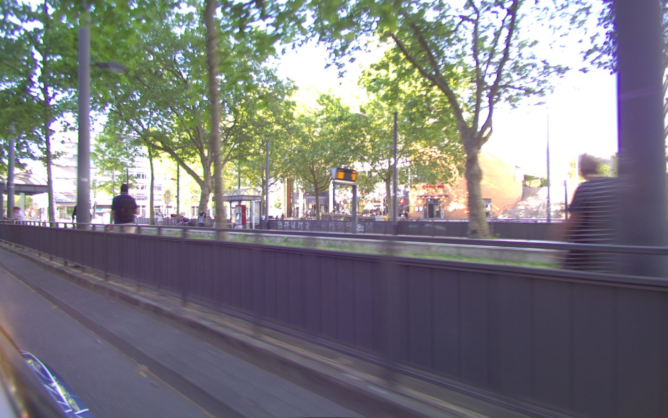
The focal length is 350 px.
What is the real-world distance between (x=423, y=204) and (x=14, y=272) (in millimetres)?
54834

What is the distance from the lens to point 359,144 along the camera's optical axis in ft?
118

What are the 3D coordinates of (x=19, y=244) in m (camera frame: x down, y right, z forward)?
(1.22, -10.72, 12.03)

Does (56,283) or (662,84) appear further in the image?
(56,283)

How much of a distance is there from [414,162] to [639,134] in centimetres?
3590

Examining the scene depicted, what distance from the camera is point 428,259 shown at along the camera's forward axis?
10.4 m

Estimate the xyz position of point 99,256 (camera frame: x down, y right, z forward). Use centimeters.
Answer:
(85, -413, 626)

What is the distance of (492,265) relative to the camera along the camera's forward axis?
27.5 ft

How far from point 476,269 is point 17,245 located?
49.6 ft

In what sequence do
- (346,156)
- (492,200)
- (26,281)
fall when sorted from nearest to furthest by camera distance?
(26,281), (346,156), (492,200)

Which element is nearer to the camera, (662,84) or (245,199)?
(662,84)

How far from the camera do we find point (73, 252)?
289 inches

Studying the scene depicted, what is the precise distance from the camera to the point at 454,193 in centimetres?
5564

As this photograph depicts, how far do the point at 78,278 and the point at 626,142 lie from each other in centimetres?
813

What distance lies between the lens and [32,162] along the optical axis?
20.8 metres

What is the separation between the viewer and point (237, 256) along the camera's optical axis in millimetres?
11701

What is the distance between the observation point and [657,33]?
159 cm

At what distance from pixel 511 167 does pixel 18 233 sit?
6506 cm

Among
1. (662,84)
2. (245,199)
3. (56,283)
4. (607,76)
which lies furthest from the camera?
(245,199)

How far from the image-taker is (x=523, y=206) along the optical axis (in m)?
60.0

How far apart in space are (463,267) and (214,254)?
843cm

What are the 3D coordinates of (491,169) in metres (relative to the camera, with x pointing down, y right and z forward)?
(-6.09, 26.78, 57.14)

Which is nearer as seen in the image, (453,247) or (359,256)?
(359,256)
